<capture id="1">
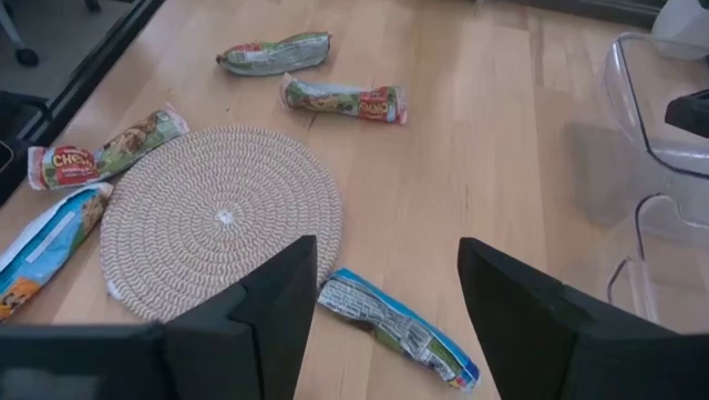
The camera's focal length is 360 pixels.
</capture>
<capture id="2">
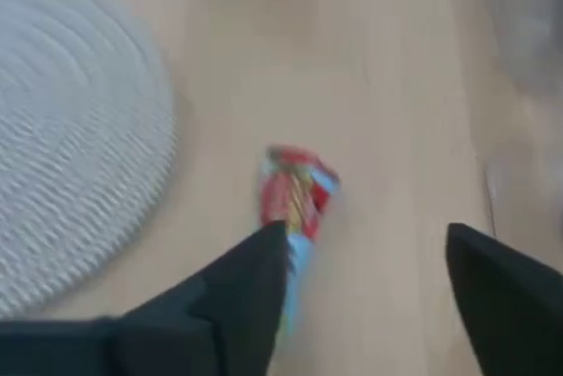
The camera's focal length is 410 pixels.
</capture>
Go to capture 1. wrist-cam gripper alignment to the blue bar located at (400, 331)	right by 2.2 centimeters, then down by 12.3 centimeters
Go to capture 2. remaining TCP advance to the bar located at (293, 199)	9.2 centimeters
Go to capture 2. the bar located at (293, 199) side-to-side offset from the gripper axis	left by 2.9 centimeters
